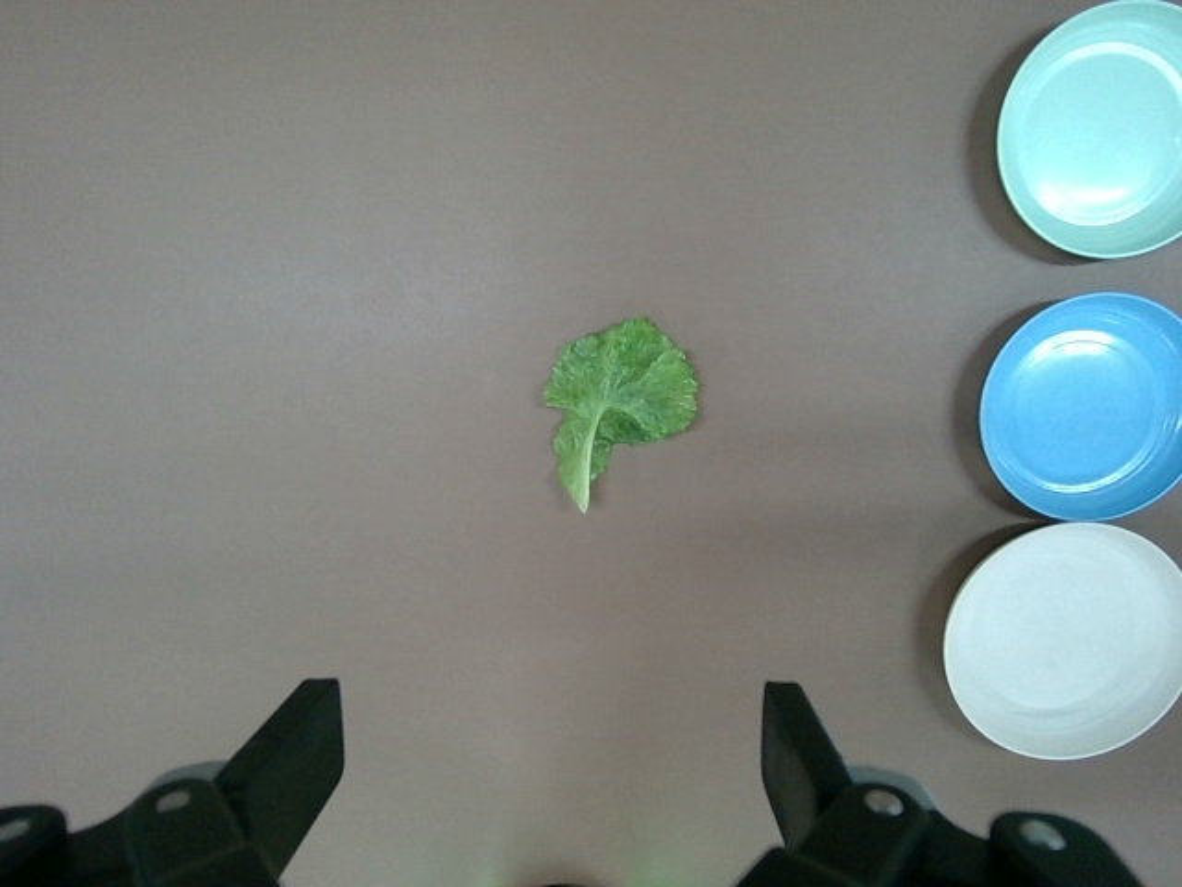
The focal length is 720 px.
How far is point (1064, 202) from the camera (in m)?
0.599
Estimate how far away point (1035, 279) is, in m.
0.618
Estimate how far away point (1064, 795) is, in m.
0.687
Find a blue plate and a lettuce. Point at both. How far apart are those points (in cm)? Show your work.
Blue plate: pixel (1081, 398), depth ≈ 62.0 cm
Lettuce: pixel (621, 379), depth ≈ 62.2 cm
Gap across the image ≈ 40.2 cm
Depth gap = 62.2 - 62.0 = 0.2 cm
Total distance = √(gap across the image² + depth gap²) = √(40.2² + 0.2²) = 40.2 cm
